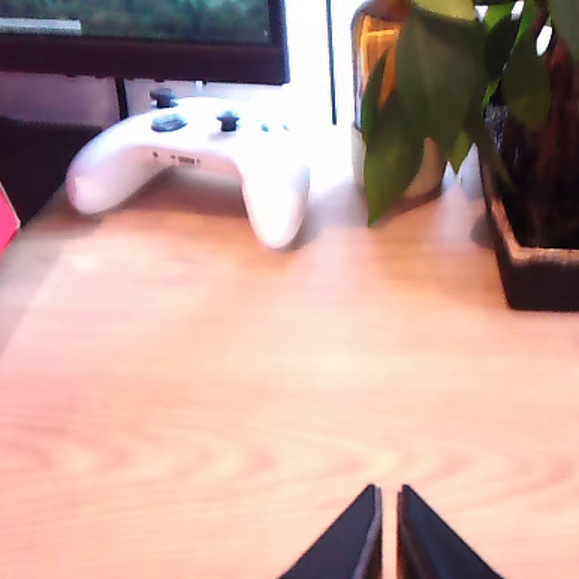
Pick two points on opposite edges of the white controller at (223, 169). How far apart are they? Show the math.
Real size ≈ 14.3 cm
Edge pixels: (87, 145), (308, 185)
Apparent size = √((308 - 87)² + (185 - 145)²) = 225 px
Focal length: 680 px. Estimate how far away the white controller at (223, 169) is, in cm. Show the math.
Distance = focal length × real size / apparent size = 680 × 14.3 / 225 = 43.2 cm
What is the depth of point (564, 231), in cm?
40.3
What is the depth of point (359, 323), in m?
0.372
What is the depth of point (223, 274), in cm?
40.4
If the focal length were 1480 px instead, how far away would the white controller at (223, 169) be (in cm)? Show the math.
Distance = focal length × real size / apparent size = 1480 × 14.3 / 225 = 94.1 cm
